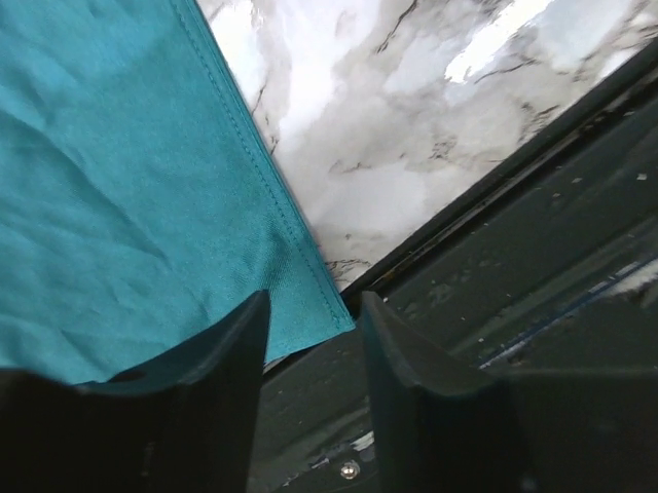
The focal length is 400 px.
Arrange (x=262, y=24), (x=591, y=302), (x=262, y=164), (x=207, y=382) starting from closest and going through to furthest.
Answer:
(x=207, y=382) < (x=262, y=24) < (x=262, y=164) < (x=591, y=302)

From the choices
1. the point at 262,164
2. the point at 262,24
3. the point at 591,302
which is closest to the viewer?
the point at 262,24

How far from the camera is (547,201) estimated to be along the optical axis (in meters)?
0.158

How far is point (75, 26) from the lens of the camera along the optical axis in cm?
13.3

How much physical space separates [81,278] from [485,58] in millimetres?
186

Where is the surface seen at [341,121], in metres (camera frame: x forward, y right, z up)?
(0.146, 0.004, 0.047)

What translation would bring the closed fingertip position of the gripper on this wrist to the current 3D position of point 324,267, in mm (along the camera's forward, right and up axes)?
(24, 3, 12)

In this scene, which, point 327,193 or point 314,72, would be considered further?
point 327,193

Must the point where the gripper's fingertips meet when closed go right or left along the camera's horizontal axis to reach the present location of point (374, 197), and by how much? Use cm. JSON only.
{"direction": "right", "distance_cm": 2.3}

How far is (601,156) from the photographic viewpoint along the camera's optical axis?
15.0cm

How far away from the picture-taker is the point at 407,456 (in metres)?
0.061

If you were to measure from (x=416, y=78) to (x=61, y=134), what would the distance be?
5.20 inches

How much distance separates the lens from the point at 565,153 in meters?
0.150

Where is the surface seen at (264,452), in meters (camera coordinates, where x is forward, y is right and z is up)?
(0.228, -0.038, -0.115)

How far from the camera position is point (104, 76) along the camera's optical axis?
5.49 inches

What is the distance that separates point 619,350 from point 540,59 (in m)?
0.140

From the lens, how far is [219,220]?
0.538ft

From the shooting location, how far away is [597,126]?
0.145 metres

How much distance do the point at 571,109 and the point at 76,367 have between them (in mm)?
249

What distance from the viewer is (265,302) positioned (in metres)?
0.136

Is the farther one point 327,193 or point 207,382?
point 327,193

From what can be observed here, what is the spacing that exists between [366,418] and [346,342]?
0.168 feet

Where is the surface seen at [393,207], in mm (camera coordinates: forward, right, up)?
(161, 24, 17)

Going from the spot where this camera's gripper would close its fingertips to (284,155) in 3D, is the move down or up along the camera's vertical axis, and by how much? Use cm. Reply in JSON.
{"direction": "up", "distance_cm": 5.5}

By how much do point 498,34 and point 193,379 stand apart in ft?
0.452

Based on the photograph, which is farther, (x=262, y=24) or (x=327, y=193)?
(x=327, y=193)

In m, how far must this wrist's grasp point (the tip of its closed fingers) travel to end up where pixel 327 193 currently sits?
0.043
